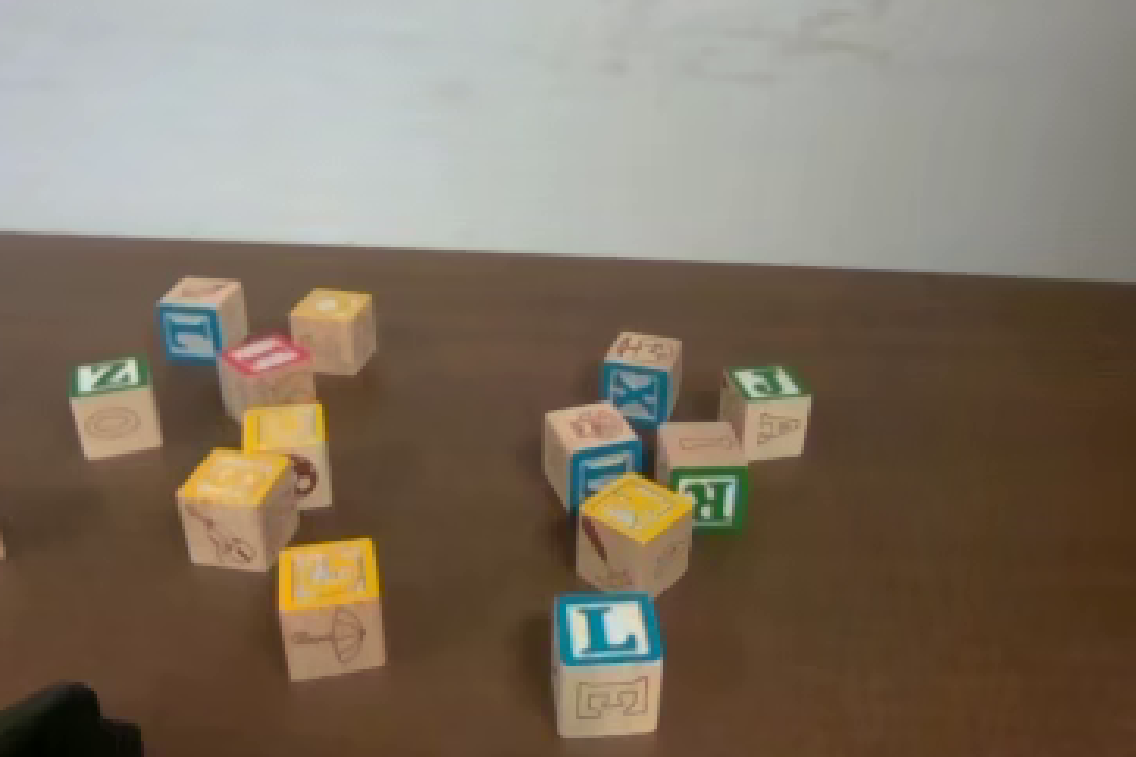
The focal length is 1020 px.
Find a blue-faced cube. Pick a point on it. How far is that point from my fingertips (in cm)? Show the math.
Where the fingertips would meet: at (605, 748), depth: about 9.5 cm
Blue-faced cube: at (593, 452), depth: about 40.0 cm
Ahead = object depth - fingertip depth = 40.0 - 9.5 = 30.5 cm
Right of the fingertips: about -0.5 cm
Down from the fingertips: about -0.5 cm
Straight-line distance = sqrt(ahead^2 + right^2 + down^2) = sqrt(30.5^2 + (-0.5)^2 + (-0.5)^2) = 30.5 cm
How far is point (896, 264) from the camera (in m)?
0.65
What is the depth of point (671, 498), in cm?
36.7
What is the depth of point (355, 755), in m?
0.30
